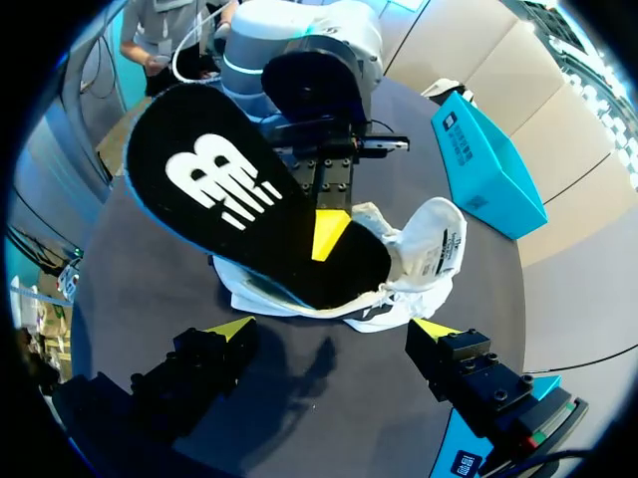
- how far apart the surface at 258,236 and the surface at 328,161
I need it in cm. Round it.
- About 9 cm
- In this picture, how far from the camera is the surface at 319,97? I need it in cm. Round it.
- About 12 cm
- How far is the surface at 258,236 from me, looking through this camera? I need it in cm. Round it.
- About 9 cm
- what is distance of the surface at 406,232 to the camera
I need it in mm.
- About 176 mm
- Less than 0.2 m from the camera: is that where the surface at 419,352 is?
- Yes
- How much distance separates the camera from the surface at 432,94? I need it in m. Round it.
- About 1.24 m
